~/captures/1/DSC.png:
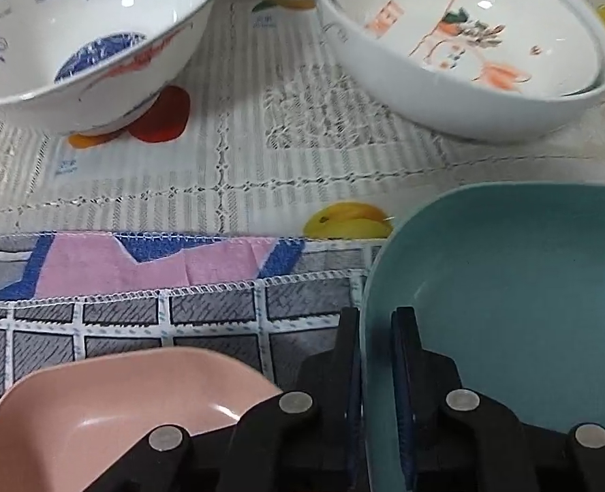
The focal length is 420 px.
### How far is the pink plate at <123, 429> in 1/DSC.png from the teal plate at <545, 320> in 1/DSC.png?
171 millimetres

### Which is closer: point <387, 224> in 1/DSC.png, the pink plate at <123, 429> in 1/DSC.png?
The pink plate at <123, 429> in 1/DSC.png

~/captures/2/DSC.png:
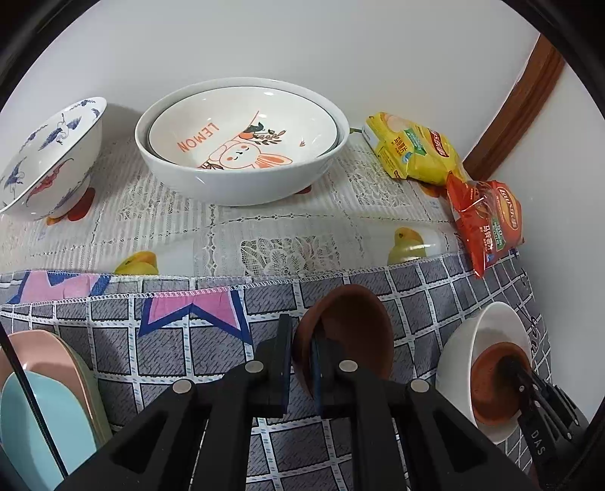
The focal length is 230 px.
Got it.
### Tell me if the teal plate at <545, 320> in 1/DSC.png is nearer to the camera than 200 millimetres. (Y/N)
Y

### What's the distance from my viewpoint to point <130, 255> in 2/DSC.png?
156 millimetres

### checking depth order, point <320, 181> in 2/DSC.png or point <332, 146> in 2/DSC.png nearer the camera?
Point <332, 146> in 2/DSC.png

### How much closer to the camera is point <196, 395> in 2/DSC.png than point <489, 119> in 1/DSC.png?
121 millimetres

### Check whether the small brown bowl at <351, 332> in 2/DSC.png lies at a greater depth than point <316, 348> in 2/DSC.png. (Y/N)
Y

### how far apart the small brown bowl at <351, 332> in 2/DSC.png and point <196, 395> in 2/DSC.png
100 millimetres

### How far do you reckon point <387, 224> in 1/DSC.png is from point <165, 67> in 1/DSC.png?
134 millimetres

